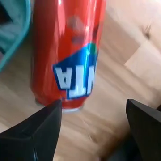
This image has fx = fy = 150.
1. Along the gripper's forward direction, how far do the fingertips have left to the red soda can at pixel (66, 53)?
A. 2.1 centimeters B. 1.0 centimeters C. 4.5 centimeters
A
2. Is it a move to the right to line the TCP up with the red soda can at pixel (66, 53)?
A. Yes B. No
B
